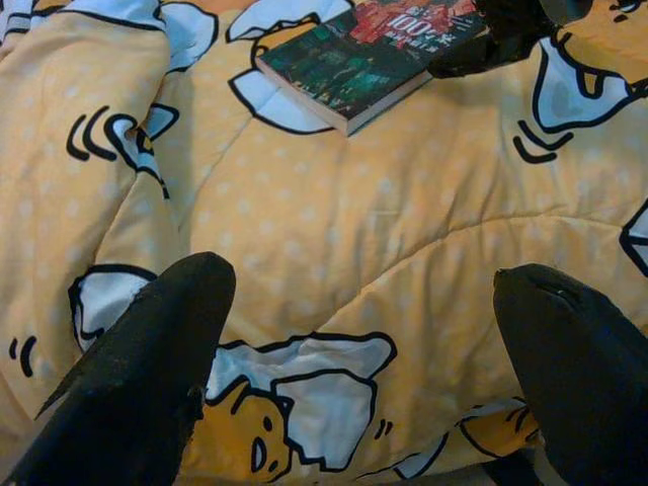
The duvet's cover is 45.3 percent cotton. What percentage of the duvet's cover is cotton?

The duvet's cover is 45.3 percent cotton.

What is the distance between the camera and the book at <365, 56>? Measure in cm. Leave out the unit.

37.6

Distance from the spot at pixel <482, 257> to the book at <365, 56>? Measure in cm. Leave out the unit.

21.3

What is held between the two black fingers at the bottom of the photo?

Nothing

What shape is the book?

The book is a flat rectangular block.

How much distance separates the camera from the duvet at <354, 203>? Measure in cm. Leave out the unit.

29.3

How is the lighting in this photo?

The lighting is fairly dim and uneven, with soft shadows.

